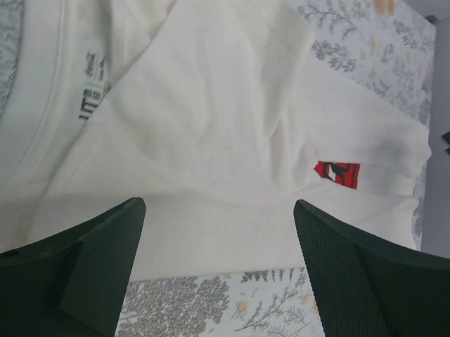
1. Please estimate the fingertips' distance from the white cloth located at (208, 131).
About 115 mm.
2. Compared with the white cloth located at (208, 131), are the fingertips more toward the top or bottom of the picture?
Bottom.
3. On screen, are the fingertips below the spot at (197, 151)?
Yes.
